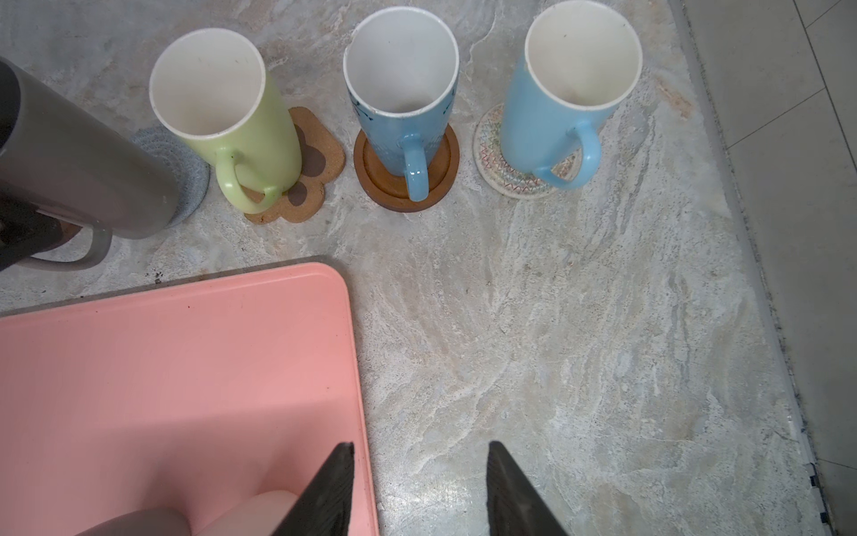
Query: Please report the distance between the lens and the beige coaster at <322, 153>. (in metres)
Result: 0.316 metres
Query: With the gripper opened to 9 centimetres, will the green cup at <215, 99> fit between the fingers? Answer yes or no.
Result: yes
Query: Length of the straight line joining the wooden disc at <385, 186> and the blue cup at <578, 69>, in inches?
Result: 7.6 inches
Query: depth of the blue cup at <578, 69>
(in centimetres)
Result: 25.4 centimetres
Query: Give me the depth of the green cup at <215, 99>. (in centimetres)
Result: 25.1 centimetres
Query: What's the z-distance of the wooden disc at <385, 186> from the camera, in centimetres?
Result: 30.8 centimetres
